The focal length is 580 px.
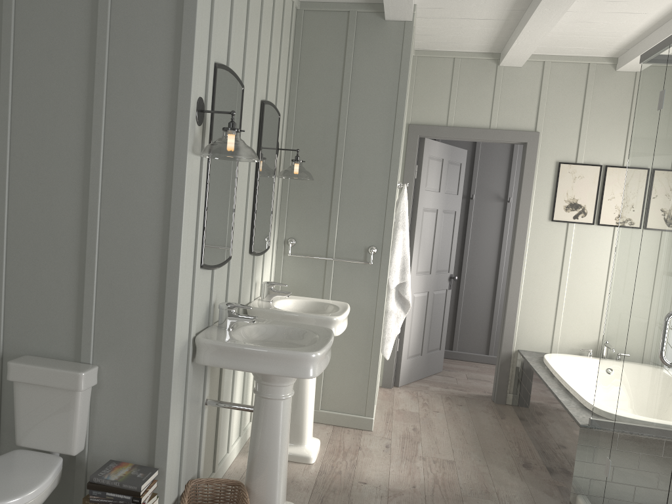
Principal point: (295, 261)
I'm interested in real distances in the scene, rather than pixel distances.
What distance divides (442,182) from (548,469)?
2.49 m

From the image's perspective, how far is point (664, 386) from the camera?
7.48 feet

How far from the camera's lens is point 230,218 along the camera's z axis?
2.75 m

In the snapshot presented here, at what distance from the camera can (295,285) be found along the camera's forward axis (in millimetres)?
3941

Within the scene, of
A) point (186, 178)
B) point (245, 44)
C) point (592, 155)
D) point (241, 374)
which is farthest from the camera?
point (592, 155)

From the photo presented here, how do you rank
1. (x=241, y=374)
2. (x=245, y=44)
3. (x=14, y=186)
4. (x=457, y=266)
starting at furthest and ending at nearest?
(x=457, y=266)
(x=241, y=374)
(x=245, y=44)
(x=14, y=186)

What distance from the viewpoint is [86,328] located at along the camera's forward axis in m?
2.29

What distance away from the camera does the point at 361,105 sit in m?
3.76

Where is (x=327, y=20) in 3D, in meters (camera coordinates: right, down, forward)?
(0.21, -1.56, 3.75)

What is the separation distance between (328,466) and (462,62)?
3228 mm

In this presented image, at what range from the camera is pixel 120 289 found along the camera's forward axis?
2.26 metres

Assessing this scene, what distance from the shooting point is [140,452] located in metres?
2.30

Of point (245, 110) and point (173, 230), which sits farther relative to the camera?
point (245, 110)

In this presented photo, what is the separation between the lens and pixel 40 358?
7.59ft

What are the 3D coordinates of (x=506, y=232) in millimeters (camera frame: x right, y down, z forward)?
(2134, -288, 5867)

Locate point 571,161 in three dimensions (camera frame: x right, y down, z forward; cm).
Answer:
(215, -77, 451)

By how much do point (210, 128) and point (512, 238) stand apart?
3138mm

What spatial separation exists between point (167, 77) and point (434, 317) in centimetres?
377

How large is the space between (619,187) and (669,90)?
2.12 metres

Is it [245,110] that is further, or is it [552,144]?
[552,144]

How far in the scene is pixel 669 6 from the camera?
10.9 ft

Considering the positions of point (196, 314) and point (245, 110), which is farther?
point (245, 110)

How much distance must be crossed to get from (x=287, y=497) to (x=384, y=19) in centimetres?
290
